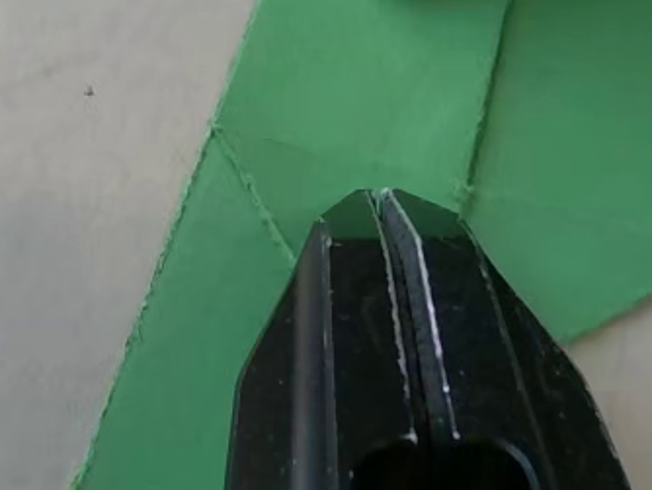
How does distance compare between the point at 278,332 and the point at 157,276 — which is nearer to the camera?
the point at 278,332

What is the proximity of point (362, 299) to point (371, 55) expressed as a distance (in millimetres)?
52

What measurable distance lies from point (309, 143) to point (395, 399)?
2.04 inches

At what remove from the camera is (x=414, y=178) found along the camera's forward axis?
10.5 centimetres

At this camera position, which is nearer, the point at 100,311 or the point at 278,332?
the point at 278,332

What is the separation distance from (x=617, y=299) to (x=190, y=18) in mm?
72

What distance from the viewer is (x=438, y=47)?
4.37 inches

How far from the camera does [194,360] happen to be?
9.6 centimetres

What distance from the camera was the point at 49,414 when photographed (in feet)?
0.306

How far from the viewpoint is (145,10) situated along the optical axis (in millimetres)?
113

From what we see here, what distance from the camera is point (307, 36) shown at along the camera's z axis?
11.2cm

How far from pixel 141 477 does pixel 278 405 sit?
0.034m

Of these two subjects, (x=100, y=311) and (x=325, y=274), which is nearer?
(x=325, y=274)

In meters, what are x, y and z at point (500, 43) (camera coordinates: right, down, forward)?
(0.026, -0.030, 0.112)

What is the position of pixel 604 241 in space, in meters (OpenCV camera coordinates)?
(0.037, -0.001, 0.104)

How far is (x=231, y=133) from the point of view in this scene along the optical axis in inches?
4.20

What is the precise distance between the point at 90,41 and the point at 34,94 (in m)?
0.011

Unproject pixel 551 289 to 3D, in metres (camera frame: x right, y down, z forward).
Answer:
(0.029, 0.006, 0.102)

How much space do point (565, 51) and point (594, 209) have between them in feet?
0.081

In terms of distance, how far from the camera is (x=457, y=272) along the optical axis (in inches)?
2.90

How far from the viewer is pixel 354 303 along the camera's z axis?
0.228 feet
